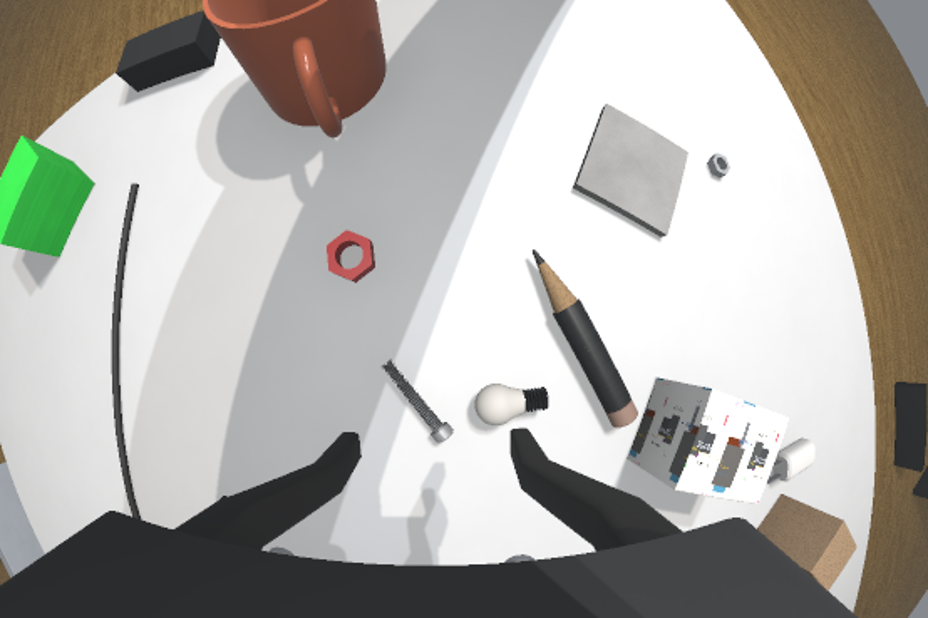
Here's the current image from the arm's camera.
[request] For the fingertips to meet the nut near 339,248, what sideways, vertical and forward/back shift is required? In inches, please.
[reply] Left 2.4 inches, up 2.9 inches, forward 3.9 inches
[request] Is the closest approach of the TCP's axis to the bulb near 508,402 within 0.6 inches? Answer yes or no.
[reply] No
[request] i need the depth for the mug near 329,25
In inches, please.
[reply] ~6.0 inches
[request] From the hand camera, give the mug near 329,25's vertical offset from the gripper centerline. In inches, please.
[reply] Up 7.1 inches
[request] on the wrist cam picture how far up or down is the tile near 632,171 from where the fingers aim
In inches, please.
[reply] Up 5.1 inches
[request] What move do the gripper fingers need, in their own frame, to reach the box near 707,441? In inches, please.
[reply] Right 5.6 inches, down 1.1 inches, forward 1.8 inches
[request] Align with point 66,508: left or right?
[reply] Left
